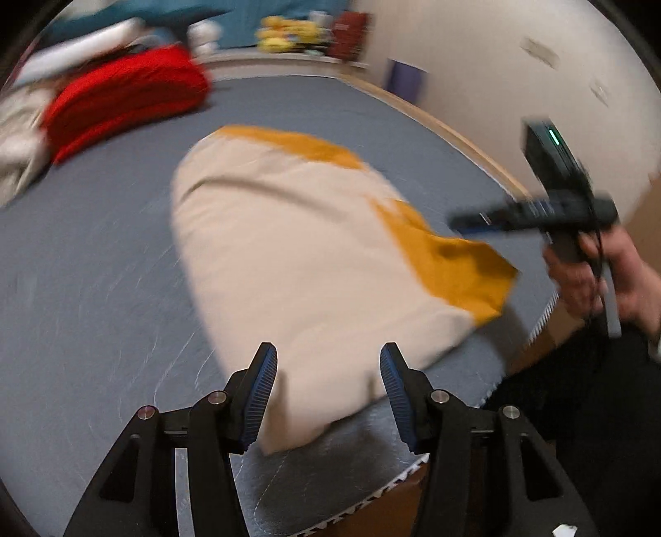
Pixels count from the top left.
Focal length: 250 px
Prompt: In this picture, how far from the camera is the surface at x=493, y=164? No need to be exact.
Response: 27 inches.

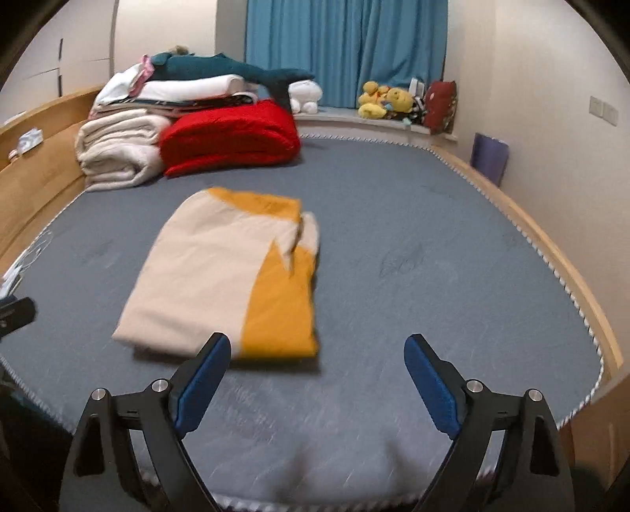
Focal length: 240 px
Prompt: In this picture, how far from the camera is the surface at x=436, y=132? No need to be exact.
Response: 46 inches.

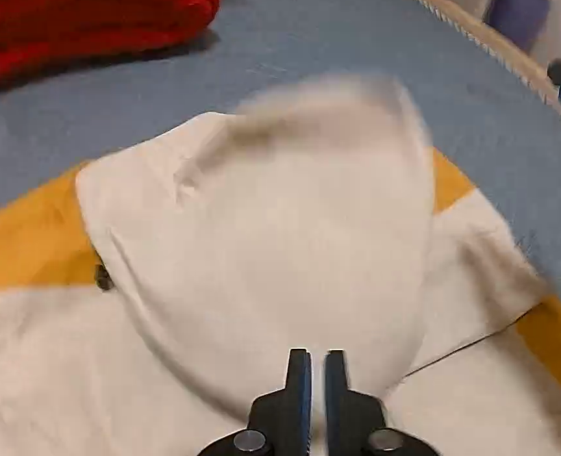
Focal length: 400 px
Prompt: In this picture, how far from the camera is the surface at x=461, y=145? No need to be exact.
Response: 23 inches.

